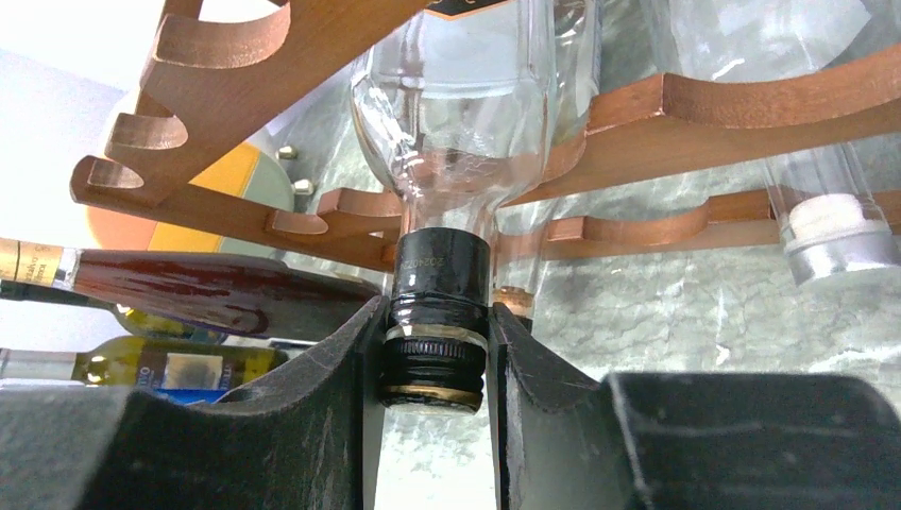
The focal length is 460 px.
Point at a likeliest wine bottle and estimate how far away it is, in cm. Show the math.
Pixel: (239, 294)
Edge pixels: (182, 318), (192, 253)
Span in pixels = sqrt((192 - 182)^2 + (318 - 253)^2) = 66 px
Actual span: about 5.3 cm
Distance from the camera = focal length * actual span / span in pixels = 460 * 5.3 / 66 = 36.9 cm
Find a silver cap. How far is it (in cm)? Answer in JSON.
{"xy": [839, 260], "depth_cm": 16.7}
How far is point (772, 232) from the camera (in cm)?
22.1
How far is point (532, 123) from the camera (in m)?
0.131
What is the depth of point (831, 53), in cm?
21.1
